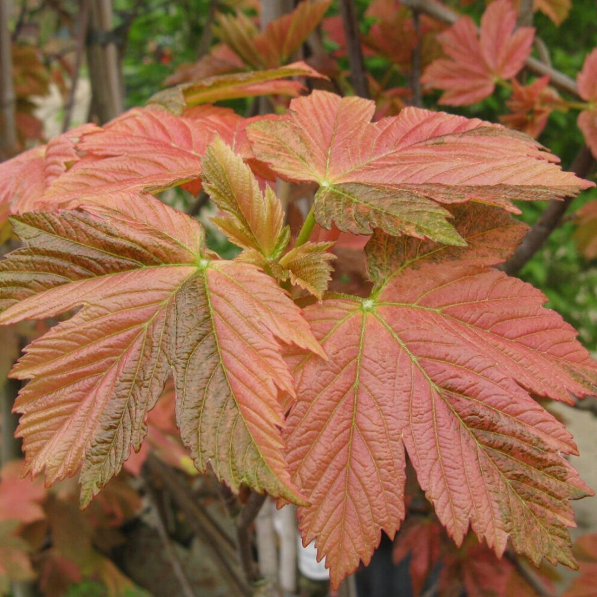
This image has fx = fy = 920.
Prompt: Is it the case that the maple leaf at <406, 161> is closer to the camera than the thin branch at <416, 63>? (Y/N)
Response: Y.

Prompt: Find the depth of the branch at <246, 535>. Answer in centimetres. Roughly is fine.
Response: 38

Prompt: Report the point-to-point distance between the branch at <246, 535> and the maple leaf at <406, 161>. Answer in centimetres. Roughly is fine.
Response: 17

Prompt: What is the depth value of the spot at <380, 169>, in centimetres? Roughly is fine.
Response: 31

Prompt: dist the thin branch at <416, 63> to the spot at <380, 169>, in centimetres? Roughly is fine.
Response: 22

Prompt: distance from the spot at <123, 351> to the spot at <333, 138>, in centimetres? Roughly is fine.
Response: 10

